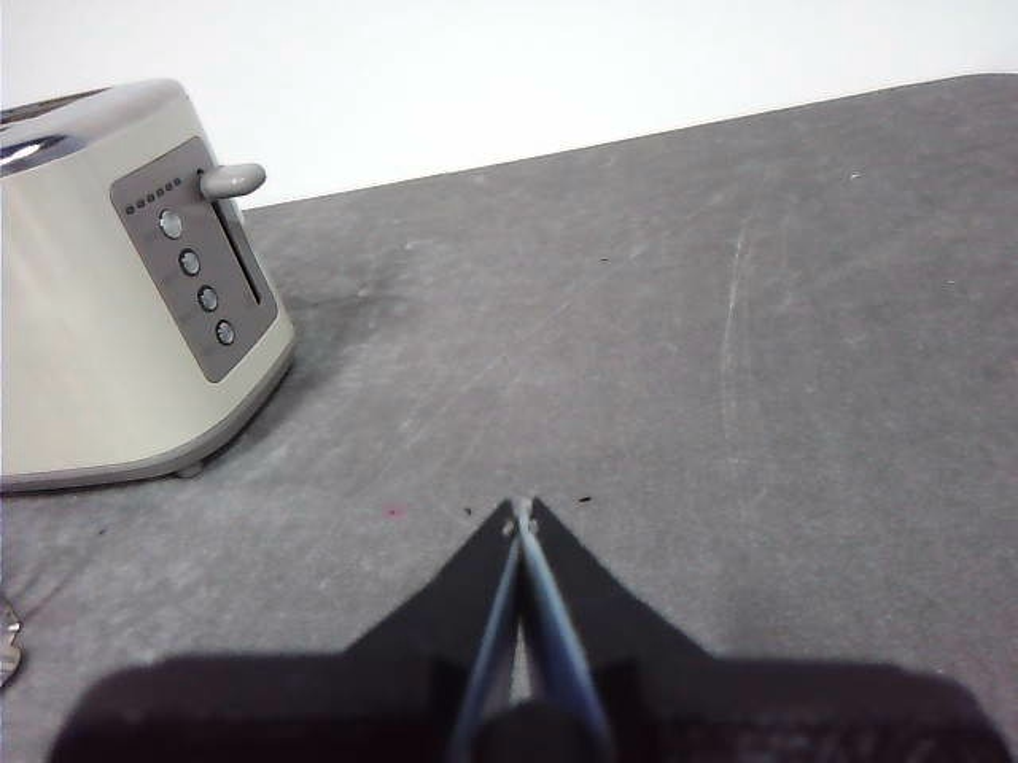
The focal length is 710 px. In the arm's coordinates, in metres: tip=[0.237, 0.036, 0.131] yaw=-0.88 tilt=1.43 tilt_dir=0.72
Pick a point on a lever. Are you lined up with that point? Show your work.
Lever: at (233, 178)
Spot straight below the gripper: below the picture
Error right in the picture ≈ -0.146 m
Error up in the picture ≈ 0.272 m
Picture right, in the arm's axes = (cos(yaw), sin(yaw)) = (cos(-0.88), sin(-0.88)) = (0.637, -0.771)
Picture up, in the arm's axes = (-sin(yaw), cos(yaw)) = (0.771, 0.637)
Move = error right × picture right + error up × picture up = -0.146 × (0.637, -0.771) + 0.272 × (0.771, 0.637) = (0.117, 0.286) m
Target = tip + move = (0.237, 0.036) + (0.117, 0.286) = (0.354, 0.322) m
Length of the move = √(0.117² + 0.286²) = 0.309 m
Lined up (within 0.02 m)? 0.309 ≥ 0.02, so no
